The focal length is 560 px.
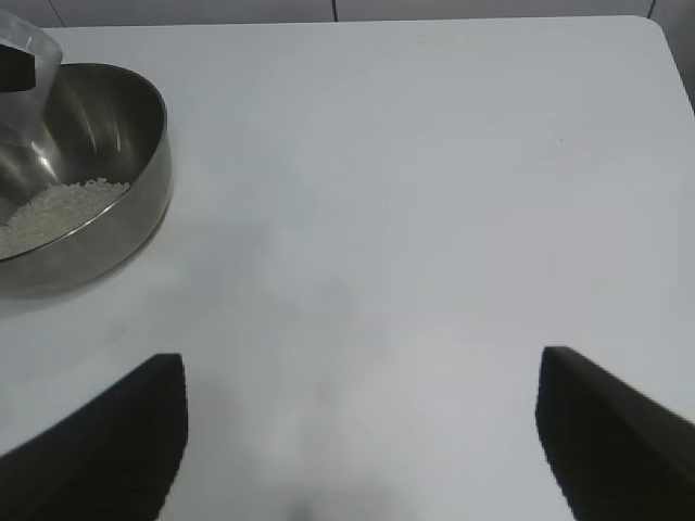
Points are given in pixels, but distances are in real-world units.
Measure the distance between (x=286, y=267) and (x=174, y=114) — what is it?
21.9 cm

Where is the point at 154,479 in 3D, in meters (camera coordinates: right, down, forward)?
(-0.037, 0.043, 0.105)

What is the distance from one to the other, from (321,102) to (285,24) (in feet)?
0.513

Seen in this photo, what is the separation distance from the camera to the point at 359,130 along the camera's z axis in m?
0.496

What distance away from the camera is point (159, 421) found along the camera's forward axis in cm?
10.6

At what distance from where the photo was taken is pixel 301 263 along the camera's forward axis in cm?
39.6

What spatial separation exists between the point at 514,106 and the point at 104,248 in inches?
14.45

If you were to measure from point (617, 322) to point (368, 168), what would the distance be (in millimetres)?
219

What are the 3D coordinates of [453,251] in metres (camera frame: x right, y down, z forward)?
(0.073, 0.002, 0.400)

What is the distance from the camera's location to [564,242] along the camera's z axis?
15.84 inches

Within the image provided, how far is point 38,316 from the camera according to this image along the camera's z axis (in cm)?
37.1

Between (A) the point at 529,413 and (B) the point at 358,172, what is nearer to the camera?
(A) the point at 529,413

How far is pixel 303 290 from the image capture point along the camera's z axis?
0.380 m

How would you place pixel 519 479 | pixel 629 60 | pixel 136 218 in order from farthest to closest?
1. pixel 629 60
2. pixel 136 218
3. pixel 519 479

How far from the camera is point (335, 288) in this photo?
0.380m

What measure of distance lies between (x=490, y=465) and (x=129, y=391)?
248mm

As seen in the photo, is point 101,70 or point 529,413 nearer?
point 529,413

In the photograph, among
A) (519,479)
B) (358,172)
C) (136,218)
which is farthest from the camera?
(358,172)

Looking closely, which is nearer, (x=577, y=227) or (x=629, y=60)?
(x=577, y=227)

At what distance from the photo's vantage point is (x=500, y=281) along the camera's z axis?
15.00 inches

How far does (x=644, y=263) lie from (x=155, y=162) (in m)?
0.340

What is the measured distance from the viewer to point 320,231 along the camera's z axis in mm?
416

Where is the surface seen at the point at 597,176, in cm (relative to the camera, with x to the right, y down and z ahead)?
(19.7, -5.8, 44.8)
